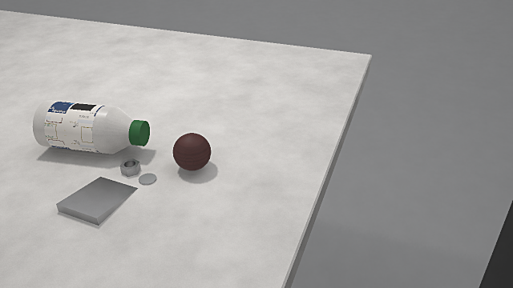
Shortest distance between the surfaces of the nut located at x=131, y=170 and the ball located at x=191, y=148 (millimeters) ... 40
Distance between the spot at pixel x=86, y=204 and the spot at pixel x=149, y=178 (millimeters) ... 73
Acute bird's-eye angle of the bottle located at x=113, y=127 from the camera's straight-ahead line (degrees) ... 78
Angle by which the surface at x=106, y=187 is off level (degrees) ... 9
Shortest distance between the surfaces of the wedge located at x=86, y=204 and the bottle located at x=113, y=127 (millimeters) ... 32
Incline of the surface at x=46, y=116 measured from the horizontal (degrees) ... 39
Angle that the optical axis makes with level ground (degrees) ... 33
